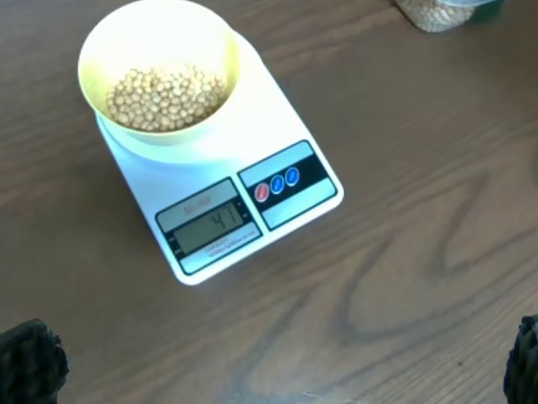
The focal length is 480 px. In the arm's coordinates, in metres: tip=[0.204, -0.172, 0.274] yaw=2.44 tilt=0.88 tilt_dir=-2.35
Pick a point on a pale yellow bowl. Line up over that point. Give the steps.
Pale yellow bowl: pixel (160, 33)
Where the gripper would land: (251, 386)
Gap right in the picture: about -0.085 m
Gap up in the picture: about 0.260 m
Picture right, in the arm's axes = (cos(yaw), sin(yaw)) = (cos(2.44), sin(2.44)) = (-0.764, 0.645)
Picture up, in the arm's axes = (-sin(yaw), cos(yaw)) = (-0.645, -0.764)
Move = gap right * picture right + gap up * picture up = -0.085 * (-0.764, 0.645) + 0.260 * (-0.645, -0.764) = (-0.103, -0.253) m
New position = tip + move = (0.204, -0.172) + (-0.103, -0.253) = (0.101, -0.425) m
Length of the move = sqrt((-0.103)^2 + (-0.253)^2) = 0.273 m
Lined up before moving (within 0.02 m)? 0.273 >= 0.02, so no
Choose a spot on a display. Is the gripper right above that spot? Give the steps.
Display: pixel (219, 221)
Where the gripper would land: (251, 386)
Gap right in the picture: about -0.030 m
Gap up in the picture: about 0.119 m
Picture right, in the arm's axes = (cos(yaw), sin(yaw)) = (cos(2.44), sin(2.44)) = (-0.764, 0.645)
Picture up, in the arm's axes = (-sin(yaw), cos(yaw)) = (-0.645, -0.764)
Move = gap right * picture right + gap up * picture up = -0.030 * (-0.764, 0.645) + 0.119 * (-0.645, -0.764) = (-0.054, -0.110) m
New position = tip + move = (0.204, -0.172) + (-0.054, -0.110) = (0.150, -0.282) m
Length of the move = sqrt((-0.054)^2 + (-0.110)^2) = 0.123 m
Lined up (within 0.02 m)? 0.123 >= 0.02, so no
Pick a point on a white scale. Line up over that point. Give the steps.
White scale: pixel (232, 188)
Where the gripper would land: (251, 386)
Gap right in the picture: about -0.021 m
Gap up in the picture: about 0.146 m
Picture right, in the arm's axes = (cos(yaw), sin(yaw)) = (cos(2.44), sin(2.44)) = (-0.764, 0.645)
Picture up, in the arm's axes = (-sin(yaw), cos(yaw)) = (-0.645, -0.764)
Move = gap right * picture right + gap up * picture up = -0.021 * (-0.764, 0.645) + 0.146 * (-0.645, -0.764) = (-0.078, -0.125) m
New position = tip + move = (0.204, -0.172) + (-0.078, -0.125) = (0.126, -0.297) m
Length of the move = sqrt((-0.078)^2 + (-0.125)^2) = 0.147 m
Lined up before moving (within 0.02 m)? 0.147 >= 0.02, so no
